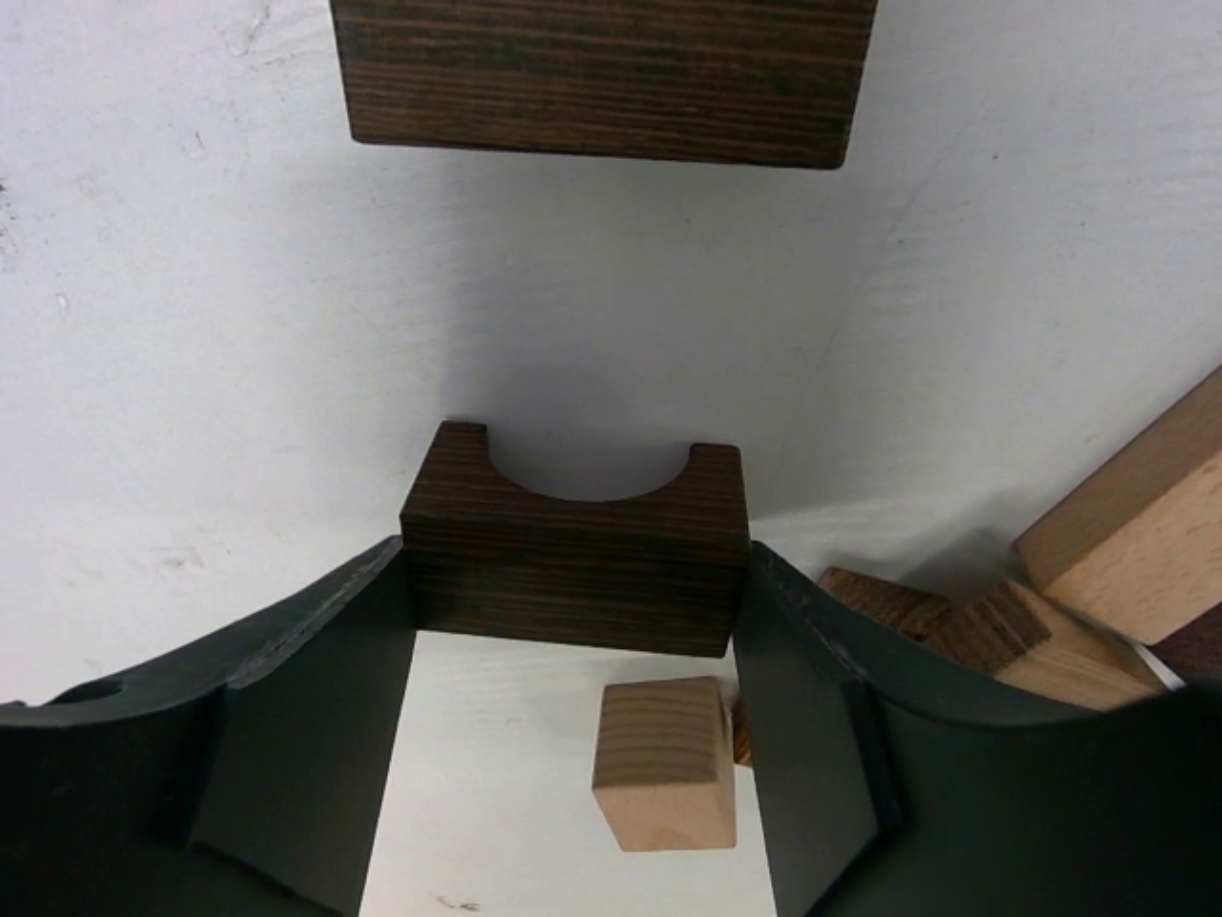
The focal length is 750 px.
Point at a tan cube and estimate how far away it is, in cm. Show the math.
Position in the image: (663, 761)
Opposite edges: (659, 680), (666, 850)
Span in pixels = sqrt((666 - 659)**2 + (850 - 680)**2) = 170 px
Real span ~ 4.1 cm
Depth = focal length * real span / span in pixels = 750 * 4.1 / 170 = 18.1 cm
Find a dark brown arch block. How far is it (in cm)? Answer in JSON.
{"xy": [573, 545], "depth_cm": 12.8}
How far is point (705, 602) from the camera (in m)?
0.133
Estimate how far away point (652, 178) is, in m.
0.119
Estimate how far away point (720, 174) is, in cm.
11.7
